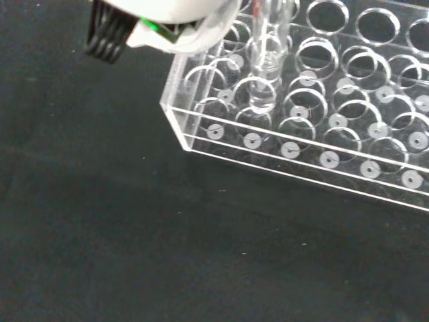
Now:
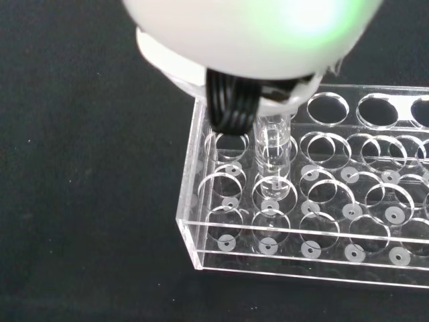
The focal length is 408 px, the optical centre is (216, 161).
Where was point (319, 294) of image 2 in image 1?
[289, 189]
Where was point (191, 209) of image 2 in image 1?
[177, 96]
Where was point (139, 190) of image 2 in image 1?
[139, 70]
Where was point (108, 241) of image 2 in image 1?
[105, 114]
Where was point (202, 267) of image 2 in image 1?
[190, 149]
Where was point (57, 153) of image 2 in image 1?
[64, 21]
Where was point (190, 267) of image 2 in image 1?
[179, 148]
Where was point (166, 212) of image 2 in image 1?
hidden
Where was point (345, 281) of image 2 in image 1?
[316, 181]
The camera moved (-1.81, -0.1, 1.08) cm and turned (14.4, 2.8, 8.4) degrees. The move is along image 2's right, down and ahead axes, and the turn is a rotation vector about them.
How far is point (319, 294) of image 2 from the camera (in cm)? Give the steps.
Match in image 1: (289, 189)
Lens distortion: small
Without the rotation = (289, 189) rotated by (-14.4, -2.8, -8.4) degrees = (283, 285)
Shift in x = 283 - 319 = -36 px
Pixels from centre = 283 - 216 = 67 px
Depth = (focal length · move right - pixels from centre · move ahead) / shift = (408 · (-1.81) - 67 · 1.08) / (-36) = (-738.48 - 72.36) / (-36) = -810.84 / (-36) = 22.5 cm
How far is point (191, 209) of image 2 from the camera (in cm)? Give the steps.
Match in image 1: (177, 96)
Lens distortion: small
Without the rotation = (177, 96) rotated by (-14.4, -2.8, -8.4) degrees = (155, 207)
Shift in x = 155 - 191 = -36 px
Pixels from centre = 155 - 216 = -61 px
Depth = (focal length · move right - pixels from centre · move ahead) / shift = (408 · (-1.81) - (-61) · 1.08) / (-36) = (-738.48 - (-65.88)) / (-36) = -672.6 / (-36) = 18.7 cm
